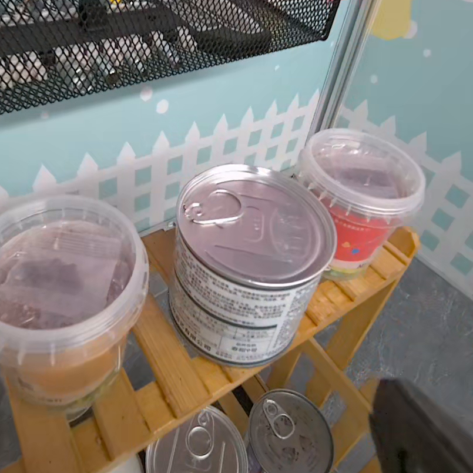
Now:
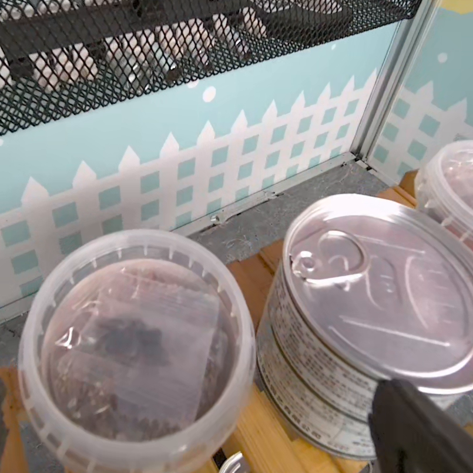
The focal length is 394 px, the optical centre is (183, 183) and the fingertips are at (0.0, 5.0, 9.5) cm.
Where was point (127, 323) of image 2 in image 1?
[48, 262]
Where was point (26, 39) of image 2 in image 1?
out of view
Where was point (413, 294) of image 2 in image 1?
[273, 231]
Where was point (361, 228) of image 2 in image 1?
[241, 188]
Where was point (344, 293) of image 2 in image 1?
[222, 230]
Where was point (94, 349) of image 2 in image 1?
[21, 282]
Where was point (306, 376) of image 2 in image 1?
[193, 293]
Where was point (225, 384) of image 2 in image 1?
[122, 290]
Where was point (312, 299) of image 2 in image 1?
[196, 234]
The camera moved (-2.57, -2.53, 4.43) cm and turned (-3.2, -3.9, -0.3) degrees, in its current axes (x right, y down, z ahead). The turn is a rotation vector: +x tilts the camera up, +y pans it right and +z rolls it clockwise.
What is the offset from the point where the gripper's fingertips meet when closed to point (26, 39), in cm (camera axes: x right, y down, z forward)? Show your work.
In image 1: out of view, so can't triangulate
Depth by eye ≈ 22.5 cm
Right of the camera ≈ -9.0 cm
Down from the camera ≈ -7.7 cm
From the fingertips = (right, down, depth) - fingertips = (-9.0, -7.7, 22.5) - (0.0, 5.0, 9.5) = (-9.0, -12.7, 13.0) cm
Is that point where the fingertips would close? no
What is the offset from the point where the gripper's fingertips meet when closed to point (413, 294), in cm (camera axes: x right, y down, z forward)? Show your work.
In image 1: (273, 231)
Lens distortion: small
Corrected for the turn = (273, 231) rotated by (3.2, 3.9, 0.3) degrees = (301, 210)
Shift in x = 301 - 413 = -112 px
Pixels from centre = 301 - 183 = 118 px
Depth = (focal length × move right - pixels from centre × move ahead) / shift = (394 × (-2.57) - 118 × 4.43) / (-112) = (-1012.58 - 522.74) / (-112) = -1535.32 / (-112) = 13.7 cm
Right of the camera ≈ 8.0 cm
Down from the camera ≈ 3.6 cm
From the fingertips = (right, down, depth) - fingertips = (8.0, 3.6, 13.7) - (0.0, 5.0, 9.5) = (8.0, -1.4, 4.2) cm
Is that point where the fingertips would close? no
